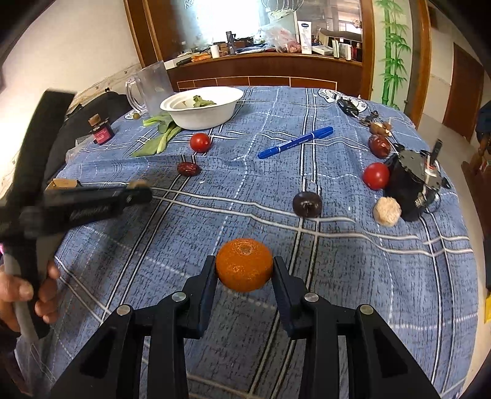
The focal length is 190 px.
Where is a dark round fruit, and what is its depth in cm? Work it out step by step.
Location: (307, 203)
Edges: (307, 191), (307, 218)
Size in pixels = 218 - 191 = 27 px
Physical size ≈ 2.4 cm
Distance = focal length * physical size / size in pixels = 190 * 2.4 / 27 = 16.9 cm
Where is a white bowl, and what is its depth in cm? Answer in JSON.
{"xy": [227, 107], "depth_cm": 27.2}
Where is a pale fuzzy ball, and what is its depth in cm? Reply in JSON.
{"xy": [387, 211], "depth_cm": 13.6}
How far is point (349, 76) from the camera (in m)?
0.52
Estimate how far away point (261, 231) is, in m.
0.16
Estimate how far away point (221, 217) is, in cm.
18.1
